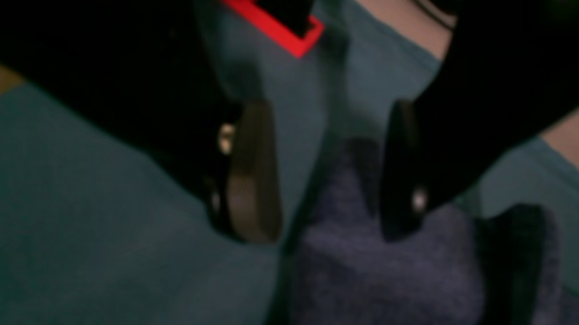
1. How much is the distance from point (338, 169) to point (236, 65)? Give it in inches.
roughly 2.6 inches
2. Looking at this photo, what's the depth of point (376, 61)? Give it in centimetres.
roughly 20.5 centimetres
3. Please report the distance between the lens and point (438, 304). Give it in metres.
roughly 0.117 metres
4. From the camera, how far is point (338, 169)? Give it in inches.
roughly 5.5 inches
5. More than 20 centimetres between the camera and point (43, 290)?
no
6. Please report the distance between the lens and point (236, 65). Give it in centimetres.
roughly 15.5 centimetres
